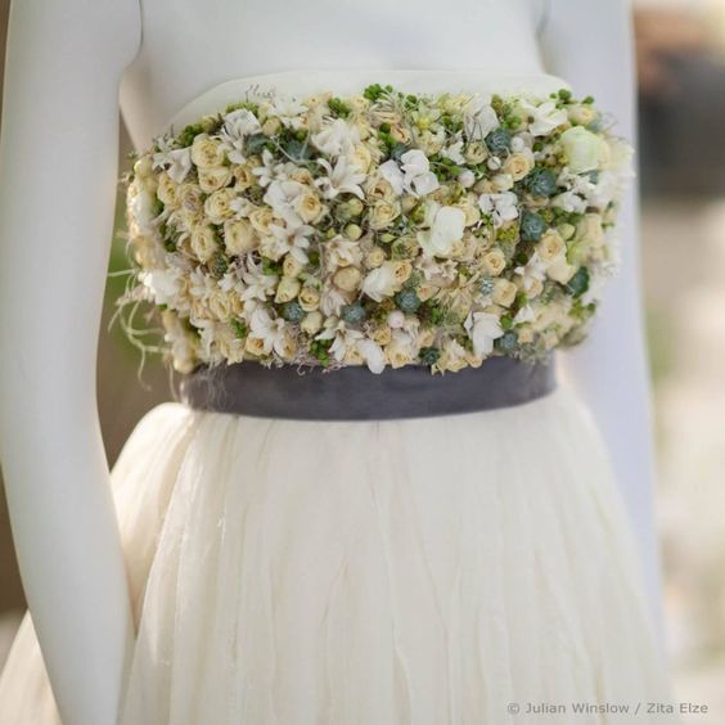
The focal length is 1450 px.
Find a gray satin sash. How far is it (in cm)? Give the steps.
Location: (365, 390)
Edges: (180, 392), (555, 384)
Size in pixels = √((555 − 180)² + (392 − 384)²) = 375 px
Real size ≈ 25.0 cm
Depth = focal length × real size ÷ size in pixels = 1450 × 25.0 ÷ 375 = 96.7 cm
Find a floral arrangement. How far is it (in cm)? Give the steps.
Location: (375, 228)
Edges: (129, 251), (615, 212)
Size in pixels = √((615 − 129)² + (251 − 212)²) = 488 px
Real size ≈ 31.3 cm
Depth = focal length × real size ÷ size in pixels = 1450 × 31.3 ÷ 488 = 93.0 cm
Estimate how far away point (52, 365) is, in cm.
92.7
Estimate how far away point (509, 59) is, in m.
1.000
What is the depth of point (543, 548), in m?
0.969
